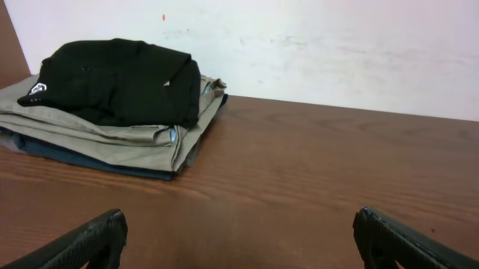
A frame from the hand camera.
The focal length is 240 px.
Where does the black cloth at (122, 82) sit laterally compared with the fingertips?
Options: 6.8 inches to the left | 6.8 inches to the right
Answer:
6.8 inches to the left
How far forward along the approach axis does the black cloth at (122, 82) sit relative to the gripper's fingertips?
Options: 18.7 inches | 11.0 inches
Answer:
11.0 inches
